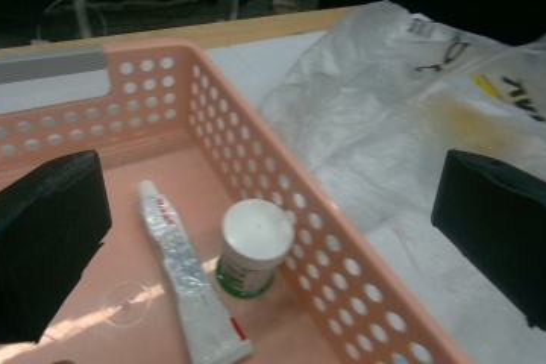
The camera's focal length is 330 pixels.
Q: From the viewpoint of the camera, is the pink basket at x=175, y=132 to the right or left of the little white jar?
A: left
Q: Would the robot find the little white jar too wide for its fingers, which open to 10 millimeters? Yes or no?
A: Yes
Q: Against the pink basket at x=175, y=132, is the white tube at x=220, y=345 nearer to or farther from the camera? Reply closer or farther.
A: closer
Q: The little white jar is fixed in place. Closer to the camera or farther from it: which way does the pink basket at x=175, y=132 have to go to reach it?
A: closer
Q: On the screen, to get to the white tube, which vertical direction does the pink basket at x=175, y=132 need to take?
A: down
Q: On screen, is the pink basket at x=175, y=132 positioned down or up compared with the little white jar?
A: up
